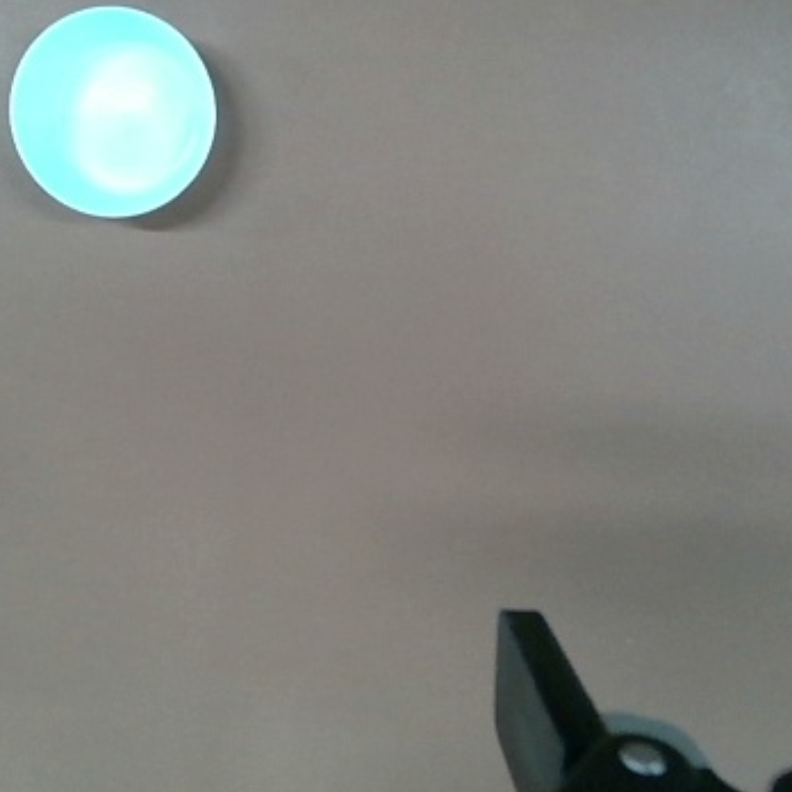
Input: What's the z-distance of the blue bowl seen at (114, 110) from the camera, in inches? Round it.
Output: 21 in
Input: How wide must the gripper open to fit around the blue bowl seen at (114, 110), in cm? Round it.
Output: 12 cm
